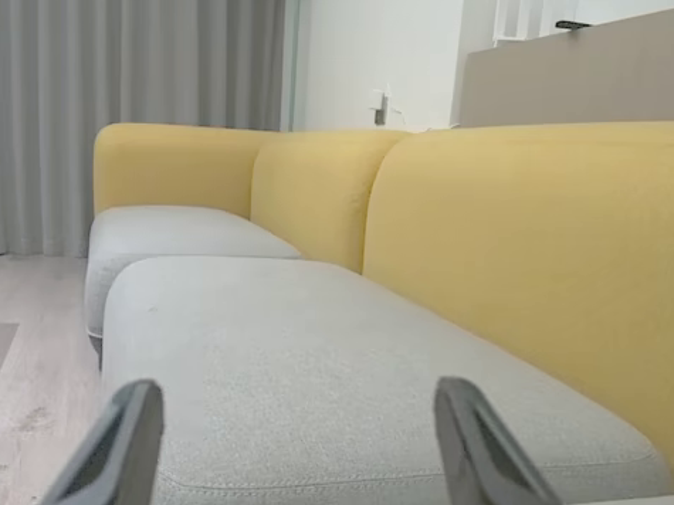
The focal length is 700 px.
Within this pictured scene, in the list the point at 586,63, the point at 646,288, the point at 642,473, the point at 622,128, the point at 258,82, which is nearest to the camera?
the point at 642,473

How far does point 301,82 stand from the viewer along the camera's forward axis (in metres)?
3.381

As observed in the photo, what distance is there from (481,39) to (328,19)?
1212 millimetres

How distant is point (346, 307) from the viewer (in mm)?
1103

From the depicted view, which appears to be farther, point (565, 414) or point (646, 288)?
point (646, 288)

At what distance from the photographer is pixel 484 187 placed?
1216mm

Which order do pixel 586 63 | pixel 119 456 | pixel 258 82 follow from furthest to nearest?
1. pixel 258 82
2. pixel 586 63
3. pixel 119 456

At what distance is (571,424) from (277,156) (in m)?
1.883

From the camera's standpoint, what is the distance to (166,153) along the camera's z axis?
2.781 metres

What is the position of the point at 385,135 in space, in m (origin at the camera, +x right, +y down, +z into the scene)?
(0.119, -0.288, 1.803)

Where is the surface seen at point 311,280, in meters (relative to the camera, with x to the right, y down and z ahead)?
(-0.049, 0.055, 1.322)

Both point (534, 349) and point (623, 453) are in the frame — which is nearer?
point (623, 453)

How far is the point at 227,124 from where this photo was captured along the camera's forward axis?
145.19 inches

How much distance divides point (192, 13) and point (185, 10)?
37 millimetres

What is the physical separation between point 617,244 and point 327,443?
1.591 ft

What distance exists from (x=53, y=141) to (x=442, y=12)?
2164mm

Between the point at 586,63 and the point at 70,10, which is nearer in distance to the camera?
the point at 586,63

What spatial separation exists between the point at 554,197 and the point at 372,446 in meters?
0.550

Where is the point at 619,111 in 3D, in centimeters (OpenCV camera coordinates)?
(53.1, -26.2, 138.1)

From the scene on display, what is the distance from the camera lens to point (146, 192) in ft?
9.132

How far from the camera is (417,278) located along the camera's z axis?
4.621ft

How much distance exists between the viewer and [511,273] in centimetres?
110.5

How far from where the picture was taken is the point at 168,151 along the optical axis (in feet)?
9.126
